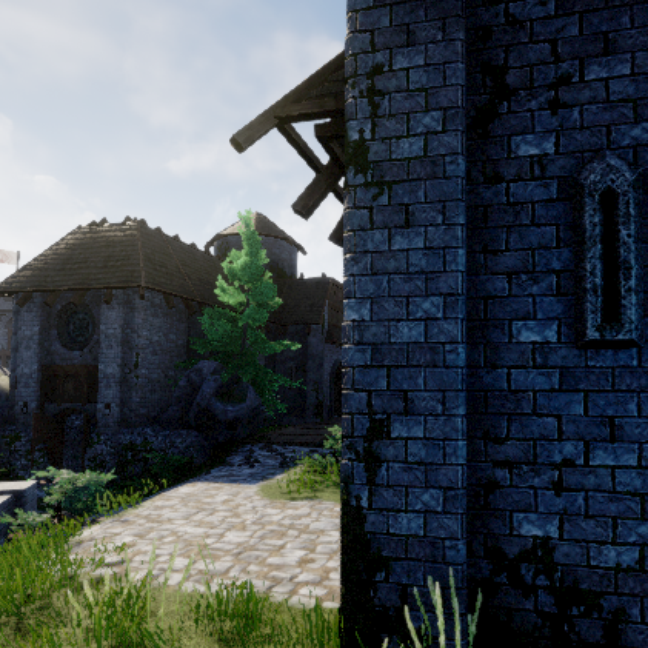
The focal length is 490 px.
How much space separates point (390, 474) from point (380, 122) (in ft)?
9.34

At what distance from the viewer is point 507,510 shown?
3609mm

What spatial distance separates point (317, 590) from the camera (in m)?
5.44

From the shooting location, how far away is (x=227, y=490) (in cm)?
1094

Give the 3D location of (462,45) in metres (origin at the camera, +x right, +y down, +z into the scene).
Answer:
(1.13, -2.21, 3.99)

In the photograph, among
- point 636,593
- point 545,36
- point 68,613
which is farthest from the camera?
point 68,613

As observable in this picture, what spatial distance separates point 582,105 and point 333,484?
349 inches

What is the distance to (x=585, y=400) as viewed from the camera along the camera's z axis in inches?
138

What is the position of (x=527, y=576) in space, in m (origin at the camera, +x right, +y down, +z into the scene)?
(1.57, 1.95, 3.50)

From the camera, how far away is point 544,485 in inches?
139

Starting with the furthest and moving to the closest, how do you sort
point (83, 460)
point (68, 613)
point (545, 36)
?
point (83, 460), point (68, 613), point (545, 36)

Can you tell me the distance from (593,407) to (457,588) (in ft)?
5.63

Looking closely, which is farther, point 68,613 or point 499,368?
point 68,613

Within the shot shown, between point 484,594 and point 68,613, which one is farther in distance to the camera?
point 68,613

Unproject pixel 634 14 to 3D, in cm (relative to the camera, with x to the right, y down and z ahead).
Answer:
(243, -240, 374)

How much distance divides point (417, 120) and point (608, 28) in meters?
1.64

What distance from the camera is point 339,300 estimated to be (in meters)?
33.3

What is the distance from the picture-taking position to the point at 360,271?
403cm

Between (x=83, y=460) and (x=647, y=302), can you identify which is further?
(x=83, y=460)

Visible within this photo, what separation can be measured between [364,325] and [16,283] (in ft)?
70.9

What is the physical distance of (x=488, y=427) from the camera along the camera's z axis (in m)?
3.74

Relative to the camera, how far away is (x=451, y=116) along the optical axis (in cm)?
393

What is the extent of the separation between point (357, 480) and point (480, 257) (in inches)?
80.8
